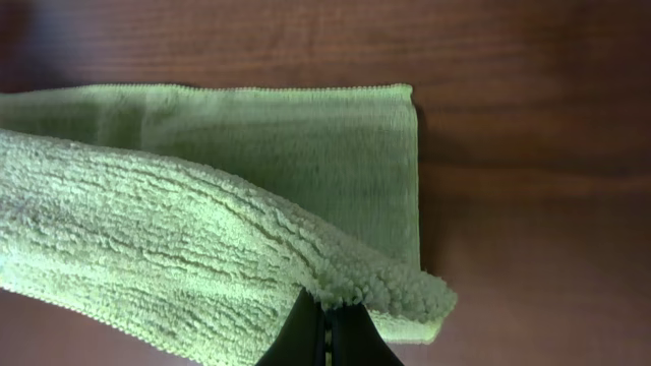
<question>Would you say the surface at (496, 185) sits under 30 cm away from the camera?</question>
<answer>yes</answer>
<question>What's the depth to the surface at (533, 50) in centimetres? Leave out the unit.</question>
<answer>16.9</answer>
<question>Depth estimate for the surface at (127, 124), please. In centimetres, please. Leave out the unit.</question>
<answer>21.4</answer>
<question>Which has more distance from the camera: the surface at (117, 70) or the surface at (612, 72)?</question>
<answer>surface at (117, 70)</answer>
